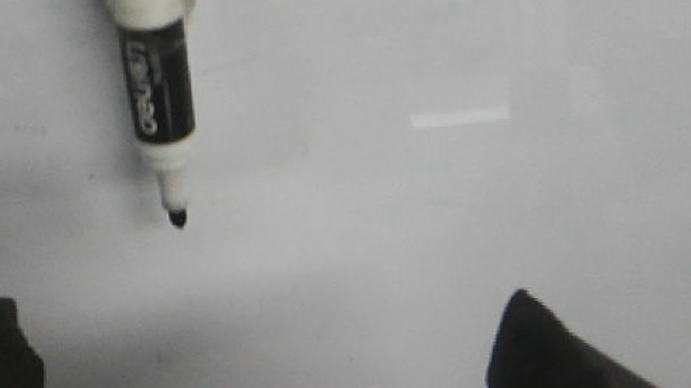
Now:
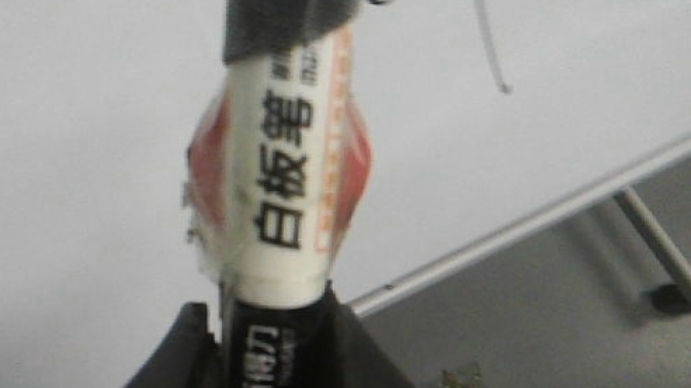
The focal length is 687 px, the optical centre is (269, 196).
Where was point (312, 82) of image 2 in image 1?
moved
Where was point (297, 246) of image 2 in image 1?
moved
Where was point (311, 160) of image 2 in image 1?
moved
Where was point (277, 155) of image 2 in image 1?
moved
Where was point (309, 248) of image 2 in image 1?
moved
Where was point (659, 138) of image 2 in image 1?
out of view
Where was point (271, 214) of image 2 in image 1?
moved
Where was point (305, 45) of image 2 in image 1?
moved
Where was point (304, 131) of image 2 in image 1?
moved
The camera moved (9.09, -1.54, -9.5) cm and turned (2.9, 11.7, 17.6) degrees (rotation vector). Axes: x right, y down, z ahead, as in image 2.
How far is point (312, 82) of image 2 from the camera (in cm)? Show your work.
In image 1: it moved, so can't triangulate
Estimated depth ≈ 8.1 cm
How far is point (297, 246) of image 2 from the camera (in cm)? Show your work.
In image 1: it moved, so can't triangulate
Estimated depth ≈ 9.0 cm
